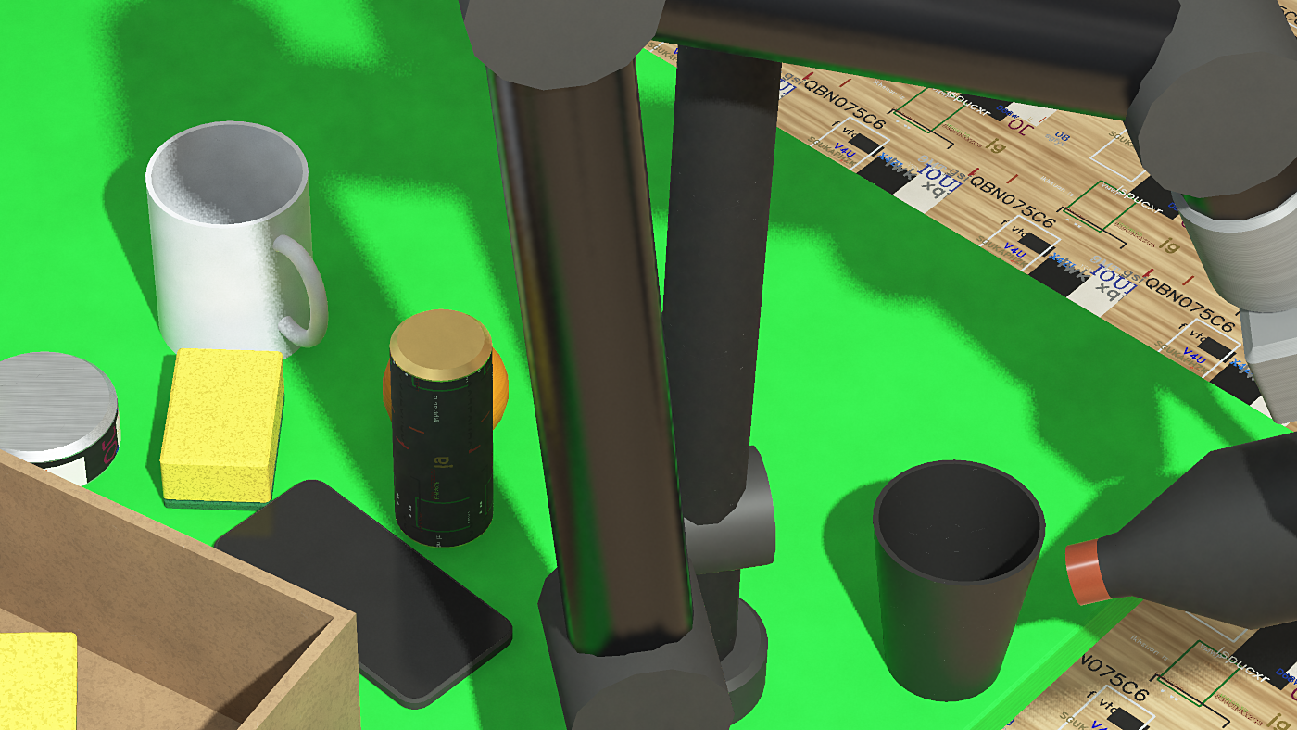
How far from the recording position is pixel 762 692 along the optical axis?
195.9 centimetres

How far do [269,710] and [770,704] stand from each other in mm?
295

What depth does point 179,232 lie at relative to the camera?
2060 millimetres

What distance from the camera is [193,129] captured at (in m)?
2.107

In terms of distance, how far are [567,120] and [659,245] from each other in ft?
2.366

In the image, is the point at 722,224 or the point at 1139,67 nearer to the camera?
the point at 1139,67

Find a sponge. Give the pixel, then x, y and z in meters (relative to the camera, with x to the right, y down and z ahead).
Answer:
(222, 429), at (-0.229, 0.035, 2.040)

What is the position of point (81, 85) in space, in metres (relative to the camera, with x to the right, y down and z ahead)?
(-0.344, -0.169, 2.299)

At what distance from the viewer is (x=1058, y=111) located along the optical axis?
137.03 inches

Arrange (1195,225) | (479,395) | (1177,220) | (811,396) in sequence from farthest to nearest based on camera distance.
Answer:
(1177,220)
(811,396)
(479,395)
(1195,225)

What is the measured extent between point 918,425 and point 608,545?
475 millimetres

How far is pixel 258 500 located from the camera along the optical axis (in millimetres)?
2042

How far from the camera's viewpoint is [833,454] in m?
2.090

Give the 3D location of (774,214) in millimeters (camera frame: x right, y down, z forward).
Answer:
(74, -89, 2231)

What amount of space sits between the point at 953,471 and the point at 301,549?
352 mm

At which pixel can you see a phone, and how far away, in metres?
[378,583], 2.002 metres

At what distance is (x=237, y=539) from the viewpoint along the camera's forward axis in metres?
2.022

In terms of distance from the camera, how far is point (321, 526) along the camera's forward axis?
2031 mm

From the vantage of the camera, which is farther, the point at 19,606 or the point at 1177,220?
the point at 1177,220
